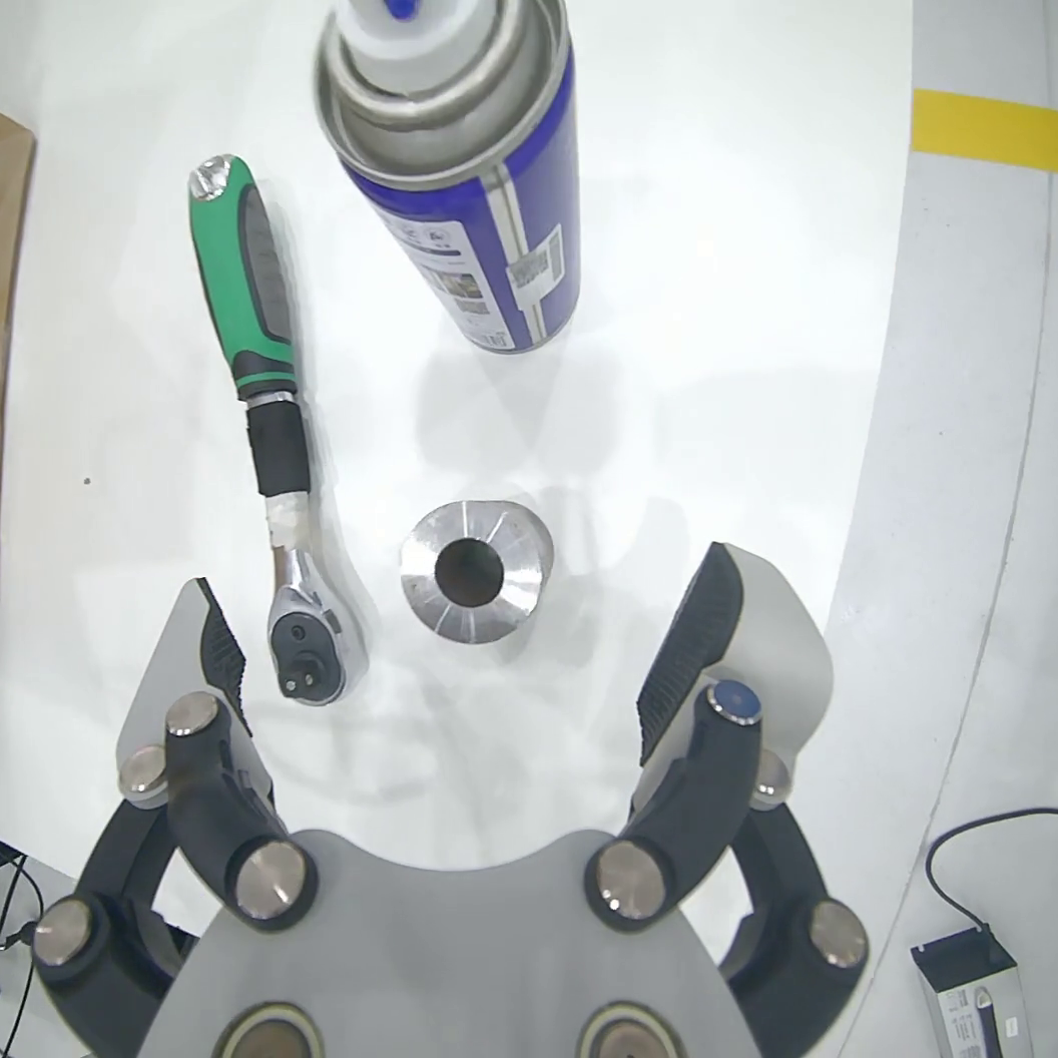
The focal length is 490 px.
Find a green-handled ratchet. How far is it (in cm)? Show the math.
Position in the image: (313, 633)
Opposite edges: (213, 158), (328, 703)
Size in pixels = √((328 - 213)² + (703 - 158)²) = 557 px
Actual size ≈ 19.8 cm
Depth = focal length · actual size / size in pixels = 490 · 19.8 / 557 = 17.4 cm
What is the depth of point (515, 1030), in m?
0.05
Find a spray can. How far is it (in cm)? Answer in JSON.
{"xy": [446, 104], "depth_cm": 6.6}
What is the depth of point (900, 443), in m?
0.63
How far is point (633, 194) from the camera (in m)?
0.15
